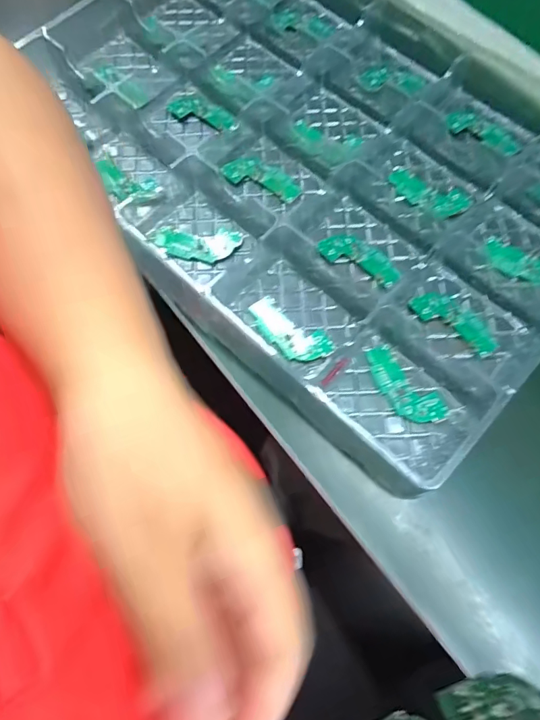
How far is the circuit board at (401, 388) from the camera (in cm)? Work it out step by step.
Opposite edges: (365, 351), (443, 420)
Physical span ≈ 6.9 cm
Apparent span = √((443 − 365)² + (420 − 351)²) = 104 px
Focal length ≈ 460 px
Depth = focal length × physical span ÷ apparent span = 460 × 6.9 ÷ 104 = 30.5 cm
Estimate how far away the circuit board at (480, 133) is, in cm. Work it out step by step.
Opposite edges: (446, 118), (520, 147)
Physical span ≈ 6.4 cm
Apparent span = √((520 − 446)² + (147 − 118)²) = 79 px
Depth = focal length × physical span ÷ apparent span = 460 × 6.4 ÷ 79 = 37.3 cm
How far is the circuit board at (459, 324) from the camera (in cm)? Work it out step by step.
Opposite edges: (413, 298), (497, 350)
Physical span ≈ 6.9 cm
Apparent span = √((497 − 413)² + (350 − 298)²) = 99 px
Depth = focal length × physical span ÷ apparent span = 460 × 6.9 ÷ 99 = 32.1 cm
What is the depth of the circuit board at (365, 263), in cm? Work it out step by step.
Opposite edges: (320, 241), (400, 278)
Physical span ≈ 6.5 cm
Apparent span = √((400 − 320)² + (278 − 241)²) = 88 px
Depth = focal length × physical span ÷ apparent span = 460 × 6.5 ÷ 88 = 34.0 cm
